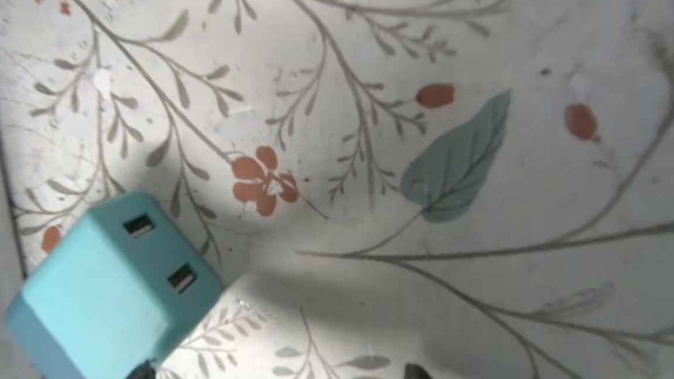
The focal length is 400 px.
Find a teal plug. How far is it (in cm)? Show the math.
Pixel: (121, 291)
Opposite edges: (61, 241), (159, 361)
Size in the image = sqrt((159 - 61)^2 + (361 - 241)^2) = 155 px
True size ≈ 3.8 cm
Distance from the camera = focal length * true size / size in the image = 400 * 3.8 / 155 = 9.8 cm
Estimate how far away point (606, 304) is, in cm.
9.1
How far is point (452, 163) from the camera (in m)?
0.096
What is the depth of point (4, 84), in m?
0.131
